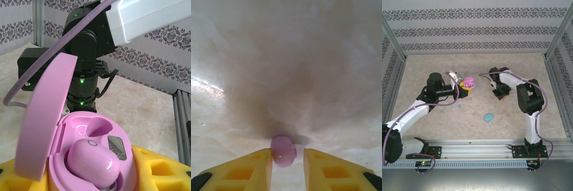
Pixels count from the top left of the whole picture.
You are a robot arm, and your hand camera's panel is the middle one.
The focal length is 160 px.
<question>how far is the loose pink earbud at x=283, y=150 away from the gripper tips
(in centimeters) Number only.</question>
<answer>0.4</answer>
